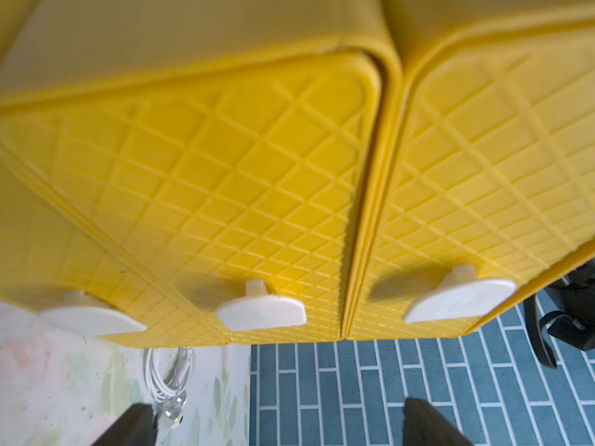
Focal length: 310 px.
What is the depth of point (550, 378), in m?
0.57
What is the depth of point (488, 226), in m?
0.08
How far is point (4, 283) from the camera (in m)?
0.12
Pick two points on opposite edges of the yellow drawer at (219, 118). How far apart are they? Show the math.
Real span ≈ 7.0 cm
Endpoints: (0, 65), (366, 155)
Apparent span = √((366 - 0)² + (155 - 65)²) = 377 px
